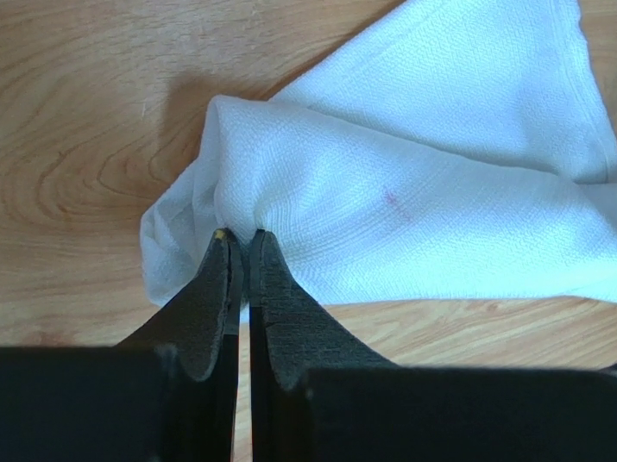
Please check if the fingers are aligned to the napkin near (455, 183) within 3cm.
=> No.
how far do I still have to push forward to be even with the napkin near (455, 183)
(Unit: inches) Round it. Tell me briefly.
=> Depth-wise, along the approach, the napkin near (455, 183) lies in front of the fingers by 1in.
